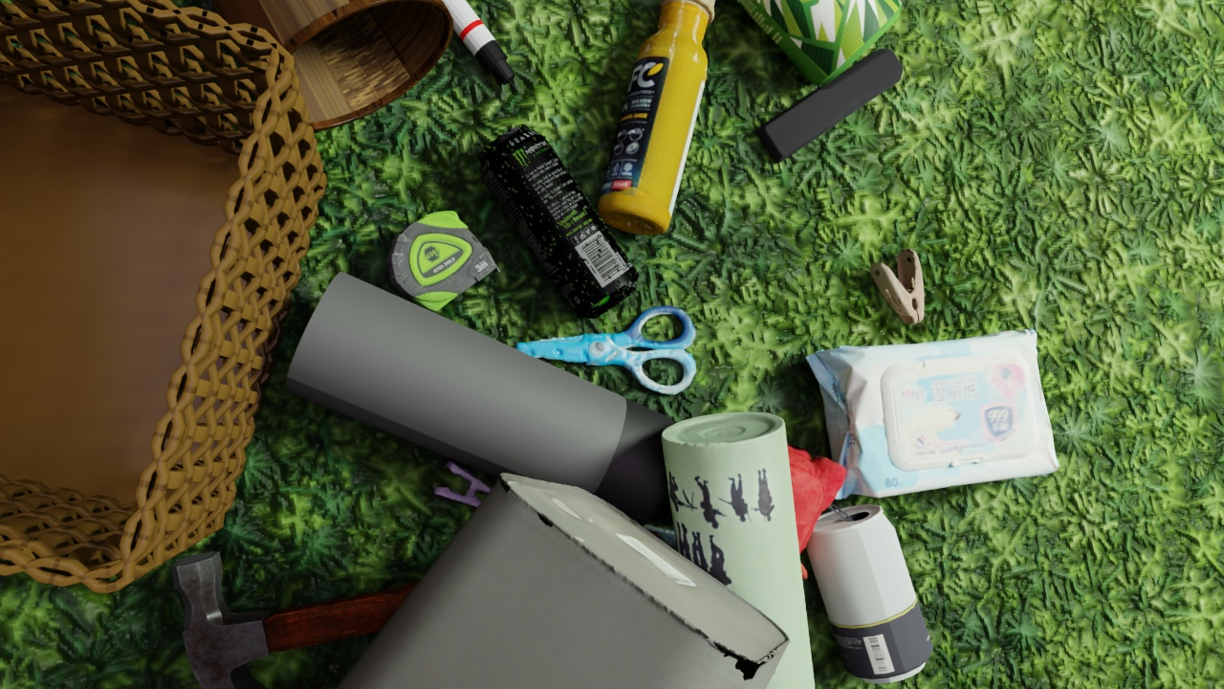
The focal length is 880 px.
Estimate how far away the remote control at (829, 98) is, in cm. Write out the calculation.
Opposite edges: (765, 148), (898, 58)
Actual size across the view ≈ 12.6 cm
Size in the image = √((898 − 765)² + (148 − 58)²) = 161 px
Distance = focal length × actual size ÷ size in the image = 880 × 12.6 ÷ 161 = 68.9 cm
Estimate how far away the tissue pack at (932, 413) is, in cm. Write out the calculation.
Opposite edges: (827, 427), (1044, 397)
Actual size across the view ≈ 16.5 cm
Size in the image = √((1044 − 827)² + (427 − 397)²) = 219 px
Distance = focal length × actual size ÷ size in the image = 880 × 16.5 ÷ 219 = 66.3 cm
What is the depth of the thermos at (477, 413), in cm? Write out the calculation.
Opposite edges: (305, 327), (666, 481)
Actual size across the view ≈ 25.7 cm
Size in the image = √((666 − 305)² + (481 − 327)²) = 392 px
Distance = focal length × actual size ÷ size in the image = 880 × 25.7 ÷ 392 = 57.7 cm
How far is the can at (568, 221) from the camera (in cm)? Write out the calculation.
Opposite edges: (500, 135), (614, 306)
Actual size across the view ≈ 14.2 cm
Size in the image = √((614 − 500)² + (306 − 135)²) = 206 px
Distance = focal length × actual size ÷ size in the image = 880 × 14.2 ÷ 206 = 60.7 cm
